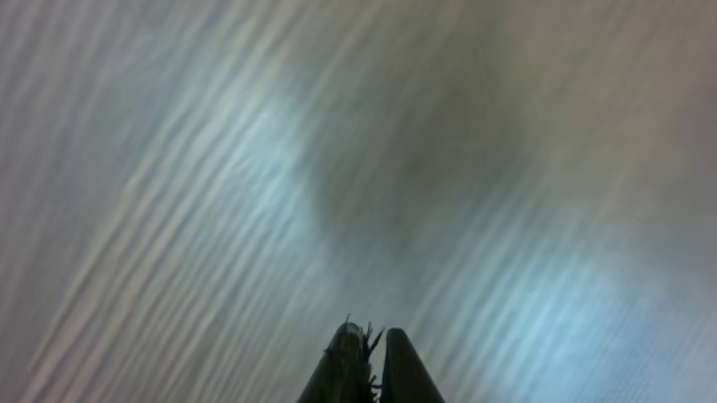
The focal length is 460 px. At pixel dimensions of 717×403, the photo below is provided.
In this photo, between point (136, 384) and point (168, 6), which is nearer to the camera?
point (168, 6)

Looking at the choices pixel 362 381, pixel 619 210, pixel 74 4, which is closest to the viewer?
pixel 362 381

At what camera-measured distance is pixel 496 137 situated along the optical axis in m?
0.237

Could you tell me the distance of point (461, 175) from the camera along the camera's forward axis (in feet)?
0.784

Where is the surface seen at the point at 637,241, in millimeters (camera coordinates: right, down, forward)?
(159, 23, 249)

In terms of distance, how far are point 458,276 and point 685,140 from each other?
0.485ft

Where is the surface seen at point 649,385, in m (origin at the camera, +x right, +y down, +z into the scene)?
(0.173, 0.109, 0.263)

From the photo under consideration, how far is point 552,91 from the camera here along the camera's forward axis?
0.234 m

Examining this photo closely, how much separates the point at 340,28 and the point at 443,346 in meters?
0.179

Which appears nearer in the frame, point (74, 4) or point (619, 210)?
point (74, 4)

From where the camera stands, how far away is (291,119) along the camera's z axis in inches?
9.09

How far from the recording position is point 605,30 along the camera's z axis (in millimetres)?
230

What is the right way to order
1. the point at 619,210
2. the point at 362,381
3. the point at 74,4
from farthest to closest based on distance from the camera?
the point at 619,210, the point at 74,4, the point at 362,381

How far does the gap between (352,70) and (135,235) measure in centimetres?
13.8

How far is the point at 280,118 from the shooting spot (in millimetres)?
231

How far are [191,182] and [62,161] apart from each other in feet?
0.205

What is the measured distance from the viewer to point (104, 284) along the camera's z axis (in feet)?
0.787

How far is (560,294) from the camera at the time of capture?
252mm

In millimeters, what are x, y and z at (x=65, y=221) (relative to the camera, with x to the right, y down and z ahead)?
(-146, 10, 234)

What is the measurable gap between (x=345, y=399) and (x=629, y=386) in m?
0.268

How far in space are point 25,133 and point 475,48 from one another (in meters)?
0.227

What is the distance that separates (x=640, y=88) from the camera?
235 mm
